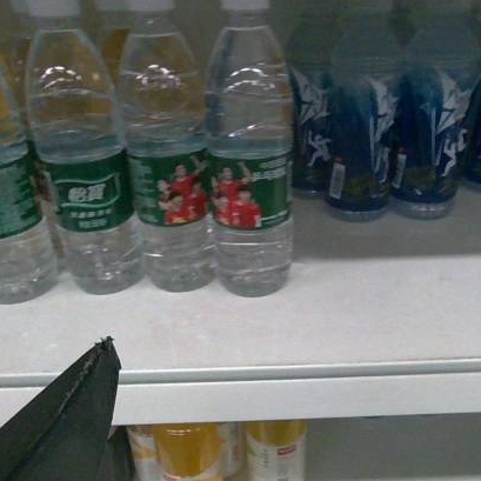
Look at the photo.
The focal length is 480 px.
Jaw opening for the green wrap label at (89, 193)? About 5.3 centimeters, judging by the image.
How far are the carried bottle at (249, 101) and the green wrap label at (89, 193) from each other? The distance is about 13.1 centimeters.
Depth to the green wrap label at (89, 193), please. I'd say 33.9 centimeters.
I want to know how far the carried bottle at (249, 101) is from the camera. It's about 31.0 centimeters away.
